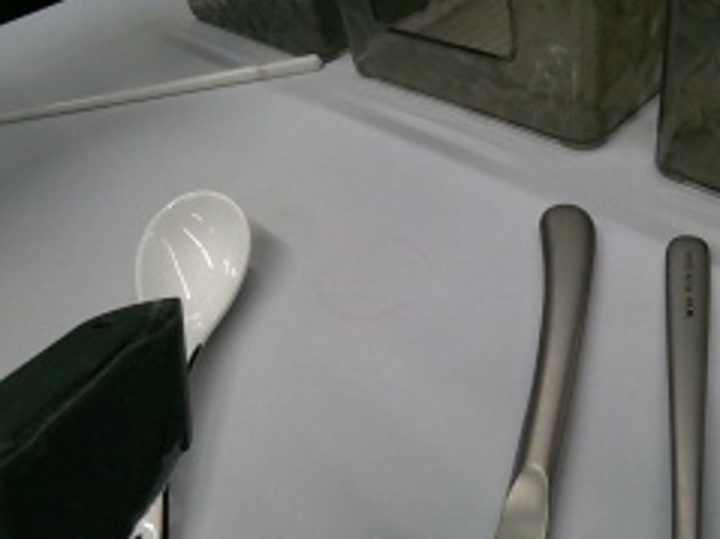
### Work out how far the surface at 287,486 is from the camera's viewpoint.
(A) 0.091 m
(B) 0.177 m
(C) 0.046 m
(B) 0.177 m

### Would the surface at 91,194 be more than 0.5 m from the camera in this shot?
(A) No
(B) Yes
(A) No

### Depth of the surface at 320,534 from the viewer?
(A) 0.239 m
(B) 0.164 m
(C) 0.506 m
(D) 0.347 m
(B) 0.164 m

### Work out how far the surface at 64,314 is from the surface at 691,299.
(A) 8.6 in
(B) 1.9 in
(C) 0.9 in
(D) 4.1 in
(A) 8.6 in

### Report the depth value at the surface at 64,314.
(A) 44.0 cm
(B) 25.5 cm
(B) 25.5 cm

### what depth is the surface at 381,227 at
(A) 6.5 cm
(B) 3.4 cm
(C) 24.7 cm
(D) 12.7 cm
(C) 24.7 cm

